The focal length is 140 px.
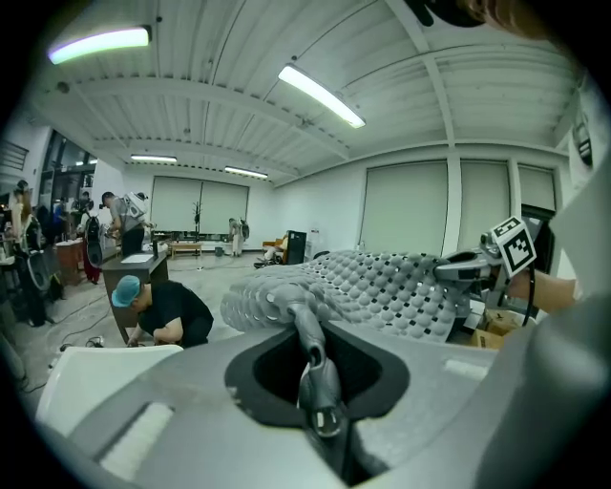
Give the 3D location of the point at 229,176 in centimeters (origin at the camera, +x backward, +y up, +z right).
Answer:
(-368.5, 210.5, -231.3)

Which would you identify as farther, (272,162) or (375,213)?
(272,162)

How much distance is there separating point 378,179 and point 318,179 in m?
1.572

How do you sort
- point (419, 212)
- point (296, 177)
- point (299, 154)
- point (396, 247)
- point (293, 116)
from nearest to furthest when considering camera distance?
point (293, 116) → point (419, 212) → point (396, 247) → point (299, 154) → point (296, 177)

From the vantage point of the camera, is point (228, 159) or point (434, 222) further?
point (228, 159)

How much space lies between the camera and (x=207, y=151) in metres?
2.378

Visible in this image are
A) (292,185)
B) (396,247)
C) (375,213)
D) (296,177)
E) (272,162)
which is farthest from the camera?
(292,185)

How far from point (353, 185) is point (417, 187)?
120.2 centimetres

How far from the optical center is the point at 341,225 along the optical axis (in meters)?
2.956

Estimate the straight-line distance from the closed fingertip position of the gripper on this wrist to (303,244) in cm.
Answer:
284.9

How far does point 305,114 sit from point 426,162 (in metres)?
2.000

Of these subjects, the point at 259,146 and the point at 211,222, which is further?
the point at 211,222

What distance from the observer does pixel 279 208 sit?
492.9 cm

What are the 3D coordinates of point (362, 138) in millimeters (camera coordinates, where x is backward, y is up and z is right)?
(-2010, 1843, 927)

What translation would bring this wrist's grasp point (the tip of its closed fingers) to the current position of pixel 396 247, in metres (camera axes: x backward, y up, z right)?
(-2.076, 0.041, 1.488)

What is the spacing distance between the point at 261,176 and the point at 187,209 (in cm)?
249.7

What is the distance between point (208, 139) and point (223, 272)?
2.843m

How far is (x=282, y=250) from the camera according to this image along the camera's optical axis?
3970 millimetres

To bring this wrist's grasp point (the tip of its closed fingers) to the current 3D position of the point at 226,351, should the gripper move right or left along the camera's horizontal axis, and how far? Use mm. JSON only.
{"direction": "left", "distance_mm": 54}

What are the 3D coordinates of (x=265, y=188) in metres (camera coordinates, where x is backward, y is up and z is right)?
(-4.438, 1.936, -1.382)

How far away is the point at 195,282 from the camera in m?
2.192

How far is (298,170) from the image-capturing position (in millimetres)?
3724

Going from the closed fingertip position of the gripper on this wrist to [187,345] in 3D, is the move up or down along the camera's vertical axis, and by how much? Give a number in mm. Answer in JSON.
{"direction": "down", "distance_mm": 589}

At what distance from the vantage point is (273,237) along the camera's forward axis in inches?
196.54

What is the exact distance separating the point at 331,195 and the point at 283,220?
7.056 ft

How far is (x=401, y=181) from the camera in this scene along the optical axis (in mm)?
2059

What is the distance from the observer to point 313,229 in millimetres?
3291
